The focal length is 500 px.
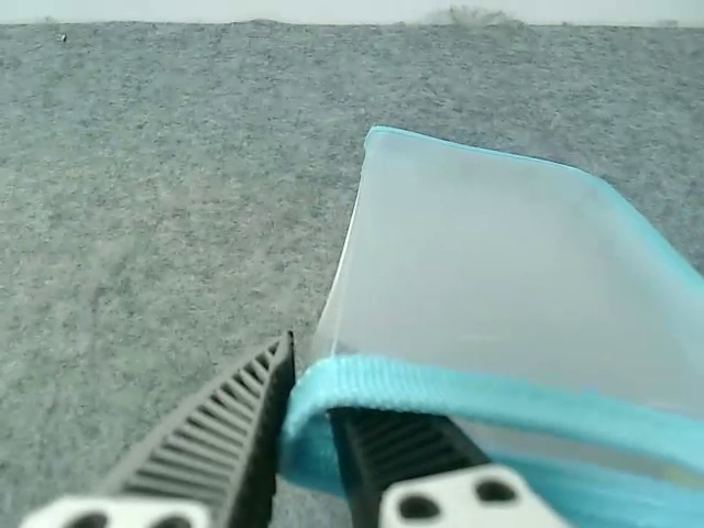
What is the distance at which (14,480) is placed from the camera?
203 millimetres

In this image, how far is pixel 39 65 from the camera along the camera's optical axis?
14.65 inches

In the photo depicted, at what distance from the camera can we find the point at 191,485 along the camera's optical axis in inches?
2.99

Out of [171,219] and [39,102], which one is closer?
[171,219]

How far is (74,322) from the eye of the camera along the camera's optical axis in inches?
9.62

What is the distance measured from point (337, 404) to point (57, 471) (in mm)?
170

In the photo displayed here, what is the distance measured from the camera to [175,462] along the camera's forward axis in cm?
8.1

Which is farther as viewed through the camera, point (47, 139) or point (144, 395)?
point (47, 139)

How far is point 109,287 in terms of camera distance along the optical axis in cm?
25.6

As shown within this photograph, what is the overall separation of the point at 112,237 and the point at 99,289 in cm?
3.4

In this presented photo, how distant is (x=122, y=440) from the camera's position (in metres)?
0.211

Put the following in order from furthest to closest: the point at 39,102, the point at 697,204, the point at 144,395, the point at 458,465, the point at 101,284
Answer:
1. the point at 39,102
2. the point at 697,204
3. the point at 101,284
4. the point at 144,395
5. the point at 458,465

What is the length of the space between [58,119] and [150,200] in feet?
0.357

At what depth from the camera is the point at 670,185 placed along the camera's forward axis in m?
0.309

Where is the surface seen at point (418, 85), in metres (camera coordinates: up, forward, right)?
(0.132, 0.363, 0.050)

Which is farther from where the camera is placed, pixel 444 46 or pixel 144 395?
pixel 444 46

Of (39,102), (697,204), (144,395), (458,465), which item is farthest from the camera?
(39,102)

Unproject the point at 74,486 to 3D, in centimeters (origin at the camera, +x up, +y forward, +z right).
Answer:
(-8.9, 20.0, -11.1)

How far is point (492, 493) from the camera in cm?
7.5

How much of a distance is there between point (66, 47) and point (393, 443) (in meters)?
0.424

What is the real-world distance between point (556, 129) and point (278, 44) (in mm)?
216

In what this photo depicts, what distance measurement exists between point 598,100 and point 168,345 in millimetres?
331

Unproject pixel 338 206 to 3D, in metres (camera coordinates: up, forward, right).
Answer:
(0.035, 0.288, -0.007)
